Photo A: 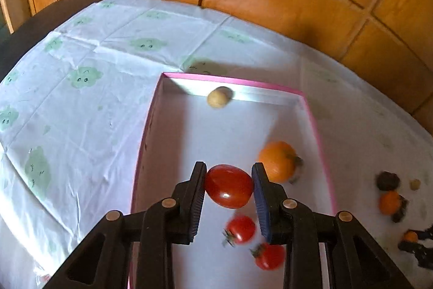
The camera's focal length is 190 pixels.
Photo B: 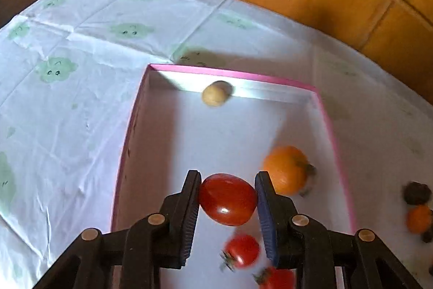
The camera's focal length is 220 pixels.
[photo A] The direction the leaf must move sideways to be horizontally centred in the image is left.
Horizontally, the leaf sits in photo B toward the right.
